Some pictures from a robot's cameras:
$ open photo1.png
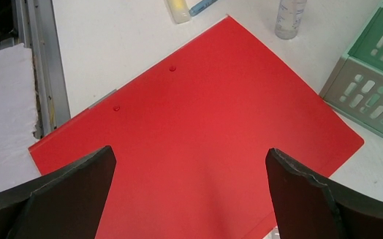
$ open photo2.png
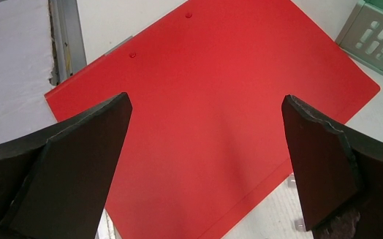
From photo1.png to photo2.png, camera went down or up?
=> down
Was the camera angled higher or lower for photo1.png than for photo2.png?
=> higher
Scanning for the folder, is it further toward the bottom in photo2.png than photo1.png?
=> no
